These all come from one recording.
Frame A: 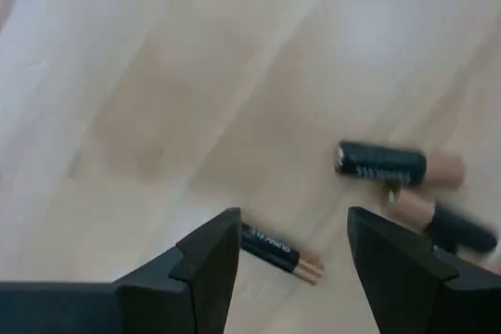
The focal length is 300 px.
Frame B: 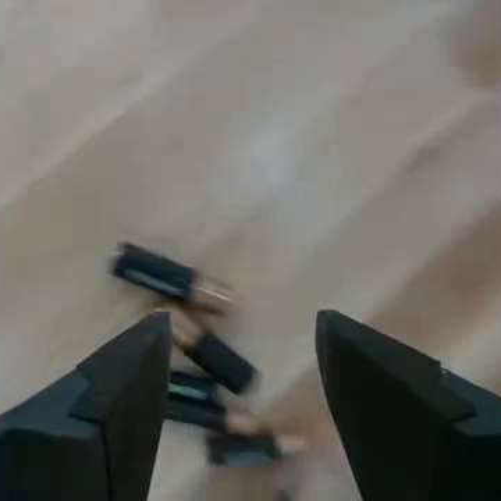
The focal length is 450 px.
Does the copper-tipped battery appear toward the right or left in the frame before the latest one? right
